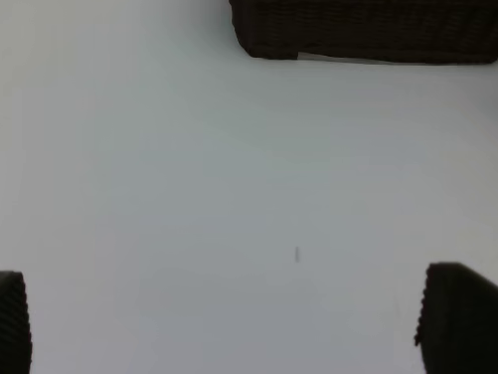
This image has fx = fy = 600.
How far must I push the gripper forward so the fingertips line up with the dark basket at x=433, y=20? Around 38.2 cm.
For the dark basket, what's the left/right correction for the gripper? Right 18.0 cm.
